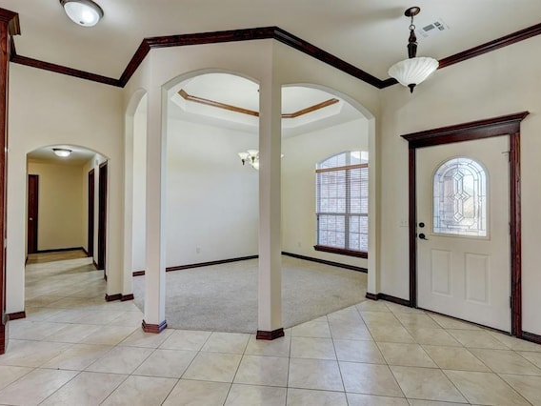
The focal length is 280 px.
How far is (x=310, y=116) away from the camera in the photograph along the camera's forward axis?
19.4ft

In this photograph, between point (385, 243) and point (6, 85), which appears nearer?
point (6, 85)

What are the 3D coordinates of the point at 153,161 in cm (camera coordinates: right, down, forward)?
(-124, -44, 295)

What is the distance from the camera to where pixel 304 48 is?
3.00m

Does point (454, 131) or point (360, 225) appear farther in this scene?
point (360, 225)

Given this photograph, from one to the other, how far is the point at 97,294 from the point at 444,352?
14.5ft

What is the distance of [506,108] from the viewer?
116 inches

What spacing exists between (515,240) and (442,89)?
185 cm

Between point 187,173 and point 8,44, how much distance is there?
3423 mm

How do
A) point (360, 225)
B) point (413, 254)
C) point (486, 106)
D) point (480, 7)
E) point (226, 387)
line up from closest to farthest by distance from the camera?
1. point (226, 387)
2. point (480, 7)
3. point (486, 106)
4. point (413, 254)
5. point (360, 225)

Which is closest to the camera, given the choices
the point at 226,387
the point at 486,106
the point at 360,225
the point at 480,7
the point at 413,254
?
the point at 226,387

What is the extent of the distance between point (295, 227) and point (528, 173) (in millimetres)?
4722

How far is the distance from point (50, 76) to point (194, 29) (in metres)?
2.09

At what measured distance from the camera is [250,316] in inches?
131

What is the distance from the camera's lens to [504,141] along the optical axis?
2.98 m

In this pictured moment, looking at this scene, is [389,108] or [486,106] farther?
[389,108]

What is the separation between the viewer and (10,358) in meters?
2.36

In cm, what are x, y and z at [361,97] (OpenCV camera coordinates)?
(120, -139, 375)

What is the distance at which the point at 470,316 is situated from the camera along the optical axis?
10.6ft

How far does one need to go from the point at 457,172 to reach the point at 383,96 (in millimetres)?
1444

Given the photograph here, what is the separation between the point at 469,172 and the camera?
3.24 metres

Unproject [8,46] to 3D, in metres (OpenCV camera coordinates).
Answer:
(-2.44, -1.45, 2.55)

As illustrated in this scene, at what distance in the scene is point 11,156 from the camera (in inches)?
125
